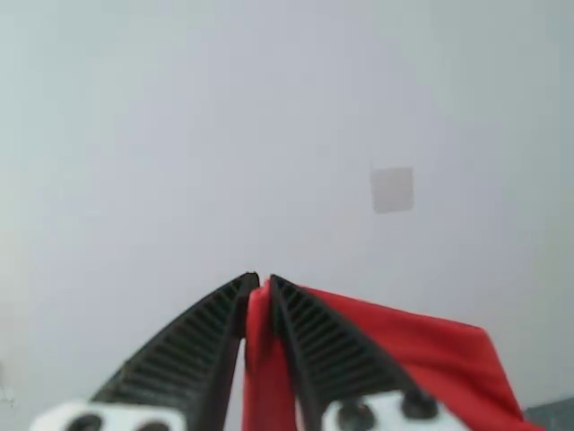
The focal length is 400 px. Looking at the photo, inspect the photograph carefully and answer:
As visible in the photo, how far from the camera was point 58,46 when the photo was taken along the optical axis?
1.548ft

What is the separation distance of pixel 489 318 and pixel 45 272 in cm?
60.8

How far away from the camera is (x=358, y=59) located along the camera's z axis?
0.513 meters

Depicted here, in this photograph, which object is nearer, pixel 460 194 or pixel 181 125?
pixel 181 125

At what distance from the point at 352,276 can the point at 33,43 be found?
48.6 cm

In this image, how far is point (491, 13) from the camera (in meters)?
0.521

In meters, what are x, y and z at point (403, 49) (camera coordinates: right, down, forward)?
(0.150, -0.212, 0.517)

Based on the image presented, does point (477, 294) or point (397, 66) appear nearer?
point (397, 66)

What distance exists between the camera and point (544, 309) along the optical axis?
1.965 ft

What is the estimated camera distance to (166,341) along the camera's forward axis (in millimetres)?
96

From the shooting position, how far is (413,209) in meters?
0.554

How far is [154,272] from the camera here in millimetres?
525

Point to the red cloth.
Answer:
(421, 359)

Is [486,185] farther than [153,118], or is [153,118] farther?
[486,185]

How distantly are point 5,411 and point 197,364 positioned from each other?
0.613m

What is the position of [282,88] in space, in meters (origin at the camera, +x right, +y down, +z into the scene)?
(-0.004, -0.160, 0.507)

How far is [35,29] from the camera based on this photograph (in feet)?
1.529

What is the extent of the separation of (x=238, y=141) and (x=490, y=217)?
1.193ft
